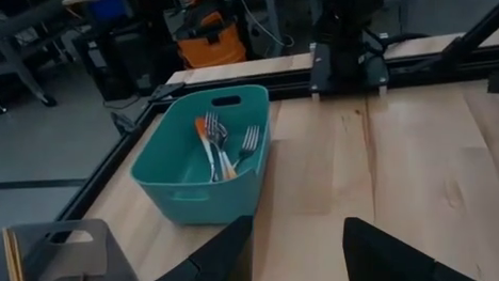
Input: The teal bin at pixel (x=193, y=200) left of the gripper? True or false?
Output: True.
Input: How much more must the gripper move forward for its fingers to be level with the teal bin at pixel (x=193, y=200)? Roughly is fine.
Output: Roughly 10 inches.
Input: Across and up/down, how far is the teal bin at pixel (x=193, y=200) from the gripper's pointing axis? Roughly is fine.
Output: Left by 4 inches and down by 4 inches.
